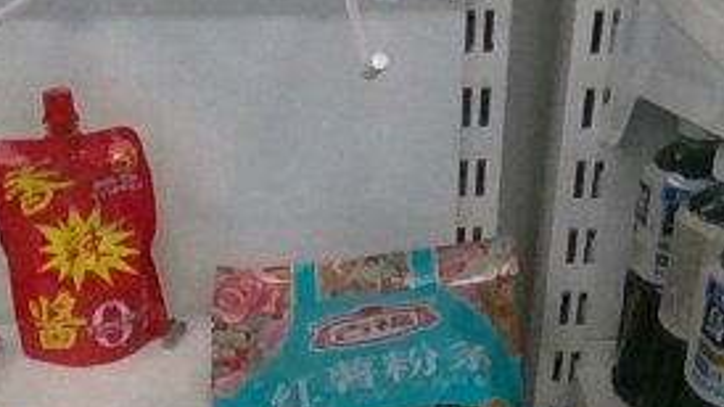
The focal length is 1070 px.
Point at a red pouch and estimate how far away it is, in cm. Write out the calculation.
Pixel: (72, 199)
Opposite edges: (2, 243), (153, 208)
Size in pixels = √((153 − 2)² + (243 − 208)²) = 155 px
Physical size ≈ 9.3 cm
Distance from the camera = focal length × physical size ÷ size in pixels = 1070 × 9.3 ÷ 155 = 64.2 cm
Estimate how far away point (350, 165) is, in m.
0.69
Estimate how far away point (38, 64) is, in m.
0.64
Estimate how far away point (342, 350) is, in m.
0.62
